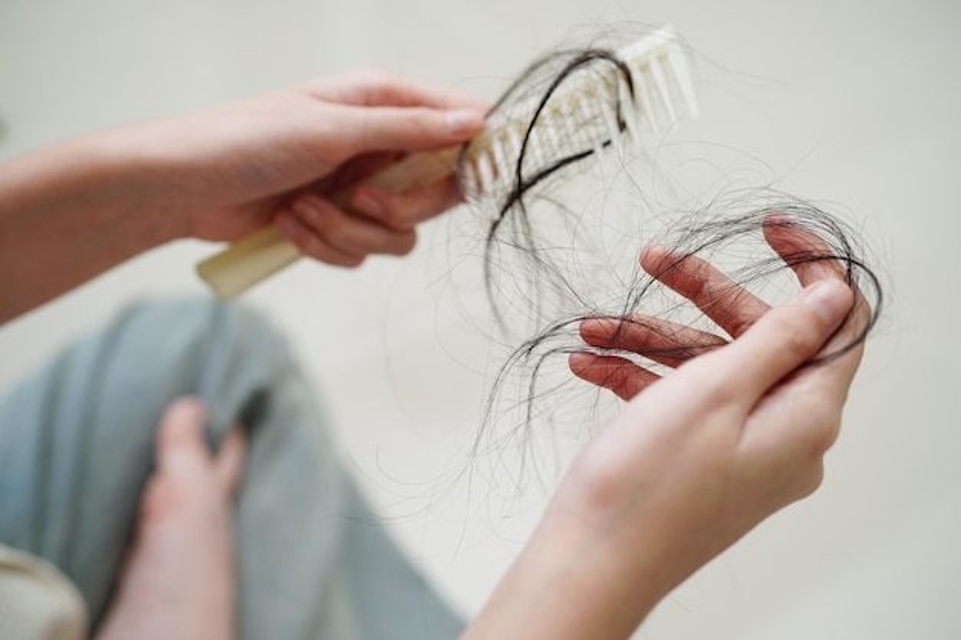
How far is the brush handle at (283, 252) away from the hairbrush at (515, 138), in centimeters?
11.2 centimeters
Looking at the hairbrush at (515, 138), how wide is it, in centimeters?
3.4 centimeters
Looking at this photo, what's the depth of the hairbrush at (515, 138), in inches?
16.9 inches
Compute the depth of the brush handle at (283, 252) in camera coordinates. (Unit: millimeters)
475 millimeters
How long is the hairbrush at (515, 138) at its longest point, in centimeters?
19.5 centimeters
